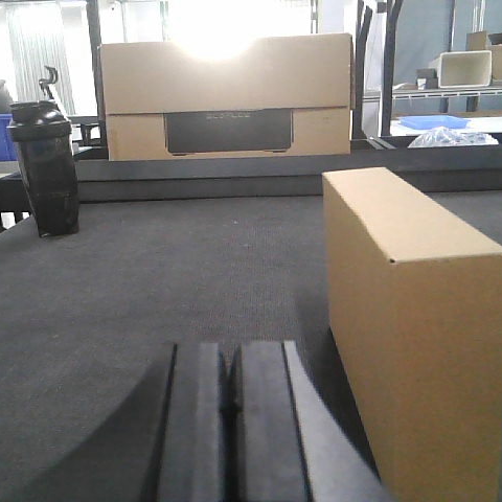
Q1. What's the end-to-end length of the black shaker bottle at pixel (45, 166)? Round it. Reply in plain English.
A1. 20 centimetres.

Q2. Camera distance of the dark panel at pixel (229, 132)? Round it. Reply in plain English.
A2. Roughly 98 centimetres from the viewpoint.

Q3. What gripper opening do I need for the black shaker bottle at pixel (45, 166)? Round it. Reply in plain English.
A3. Maybe 8 centimetres.

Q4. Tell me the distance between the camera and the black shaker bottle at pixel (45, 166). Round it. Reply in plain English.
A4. Maybe 76 centimetres.

